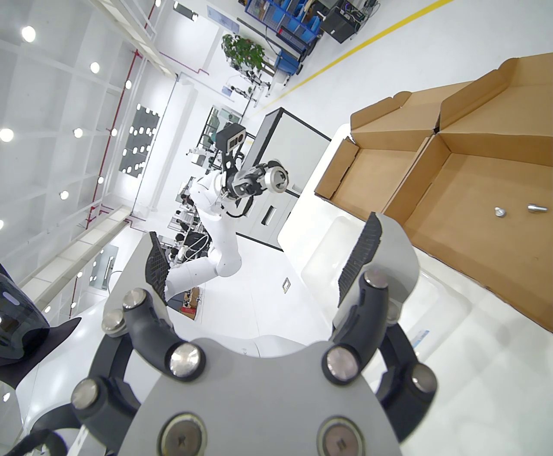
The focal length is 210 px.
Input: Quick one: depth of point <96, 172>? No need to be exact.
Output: 494 cm.
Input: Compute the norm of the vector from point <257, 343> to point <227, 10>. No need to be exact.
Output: 656 cm.
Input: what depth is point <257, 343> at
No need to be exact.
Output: 56 cm.
